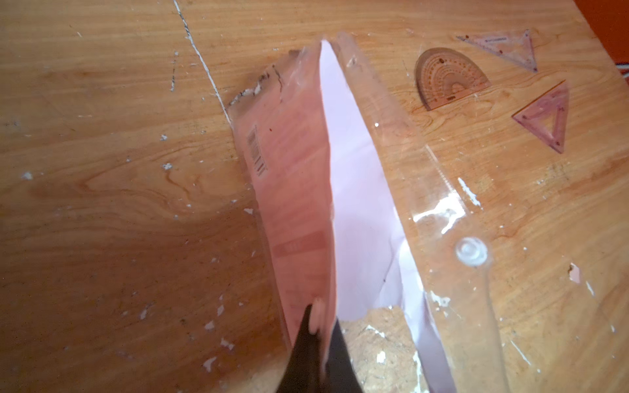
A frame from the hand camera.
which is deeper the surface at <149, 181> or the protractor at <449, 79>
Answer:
protractor at <449, 79>
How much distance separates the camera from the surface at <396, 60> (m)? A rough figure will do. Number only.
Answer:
0.21
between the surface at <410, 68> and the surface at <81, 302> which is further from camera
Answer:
surface at <410, 68>
